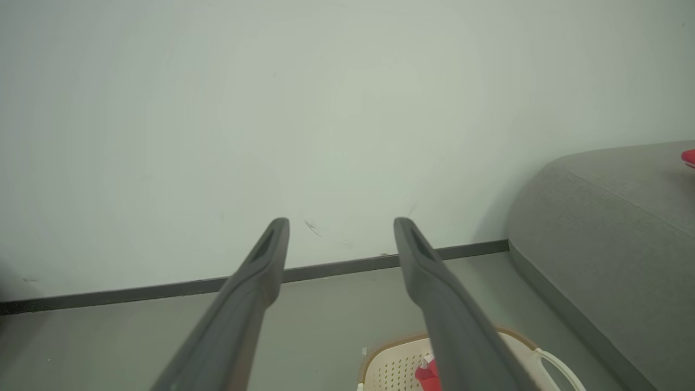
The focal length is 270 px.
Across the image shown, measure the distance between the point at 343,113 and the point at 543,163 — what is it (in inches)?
20.46

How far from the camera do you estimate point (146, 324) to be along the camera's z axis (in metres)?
0.580

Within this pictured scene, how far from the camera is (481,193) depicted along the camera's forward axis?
2.212 feet

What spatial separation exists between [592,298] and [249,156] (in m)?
0.695

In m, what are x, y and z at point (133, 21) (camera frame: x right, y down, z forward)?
(-0.342, -0.267, 0.408)

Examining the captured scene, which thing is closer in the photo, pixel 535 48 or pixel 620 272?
pixel 620 272

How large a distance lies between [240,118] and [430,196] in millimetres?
465

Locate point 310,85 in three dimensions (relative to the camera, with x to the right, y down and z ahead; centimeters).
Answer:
(-6.7, -19.2, 49.6)

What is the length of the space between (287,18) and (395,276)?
62.8cm

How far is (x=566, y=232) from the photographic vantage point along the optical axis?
0.504 meters

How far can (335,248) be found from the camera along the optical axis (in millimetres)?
700

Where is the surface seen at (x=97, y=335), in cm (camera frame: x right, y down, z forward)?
(-54.5, 32.3, 55.2)

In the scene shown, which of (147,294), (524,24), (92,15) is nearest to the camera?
(92,15)

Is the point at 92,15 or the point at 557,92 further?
the point at 557,92

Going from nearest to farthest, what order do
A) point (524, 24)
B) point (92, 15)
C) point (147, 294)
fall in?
point (92, 15) < point (524, 24) < point (147, 294)

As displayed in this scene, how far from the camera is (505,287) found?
2.197ft

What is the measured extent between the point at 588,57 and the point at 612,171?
25.0 cm

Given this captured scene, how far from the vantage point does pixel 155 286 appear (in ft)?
2.194

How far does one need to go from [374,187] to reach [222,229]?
14.54 inches

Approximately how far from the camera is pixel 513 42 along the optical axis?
0.502m

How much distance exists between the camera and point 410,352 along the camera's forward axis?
424mm

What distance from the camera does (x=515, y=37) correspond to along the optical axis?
1.636 feet

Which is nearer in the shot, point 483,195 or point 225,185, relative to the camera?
point 225,185
